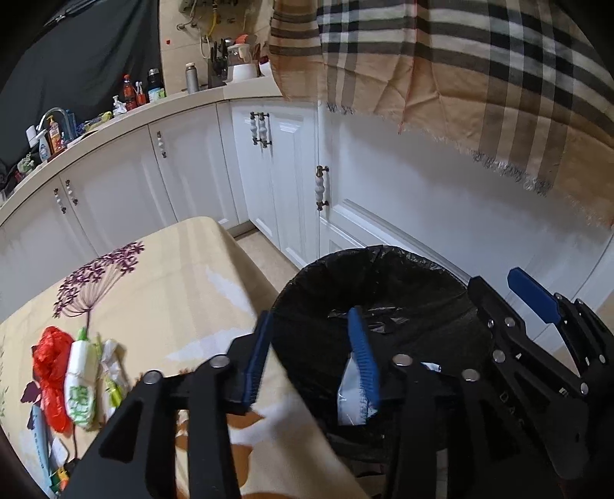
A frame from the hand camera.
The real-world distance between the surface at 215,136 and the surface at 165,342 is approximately thirty-seven inches.
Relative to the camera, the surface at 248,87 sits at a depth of twenty-two inches.
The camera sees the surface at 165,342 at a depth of six inches.
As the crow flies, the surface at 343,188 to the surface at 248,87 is eighteen inches.
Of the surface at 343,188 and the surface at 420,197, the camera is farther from the surface at 343,188.
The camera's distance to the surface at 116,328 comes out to six inches.
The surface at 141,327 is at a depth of six inches.
